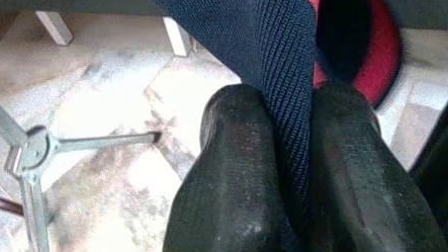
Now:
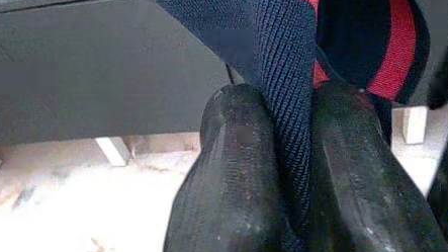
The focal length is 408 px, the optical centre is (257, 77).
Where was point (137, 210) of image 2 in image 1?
[194, 94]
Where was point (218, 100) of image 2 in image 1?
on the gripper
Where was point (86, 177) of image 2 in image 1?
[149, 60]
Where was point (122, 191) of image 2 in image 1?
[182, 77]
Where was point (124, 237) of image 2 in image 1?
[181, 115]
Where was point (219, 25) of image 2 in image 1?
on the gripper
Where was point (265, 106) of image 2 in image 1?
on the gripper
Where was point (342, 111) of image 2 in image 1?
on the gripper
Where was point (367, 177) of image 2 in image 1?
on the gripper
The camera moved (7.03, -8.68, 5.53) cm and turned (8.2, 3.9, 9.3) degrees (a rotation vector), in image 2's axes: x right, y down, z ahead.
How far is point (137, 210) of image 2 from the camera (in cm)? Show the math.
Match in image 1: (194, 94)
Lens distortion: small
With the camera's turn undone = (194, 94) rotated by (-8.2, -3.9, -9.3) degrees = (172, 166)
Shift in y = 166 − 210 = -44 px
Pixels from centre = 166 − 77 = 89 px
Depth = (focal length × move down − pixels from centre × move ahead) / shift = (408 × (-8.68) − 89 × 5.53) / (-44) = (-3541.44 − 492.17) / (-44) = -4033.61 / (-44) = 91.7 cm
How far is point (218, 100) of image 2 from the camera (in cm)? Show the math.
Match in image 1: it moves with the camera, so can't triangulate
Depth by eye ≈ 8.2 cm
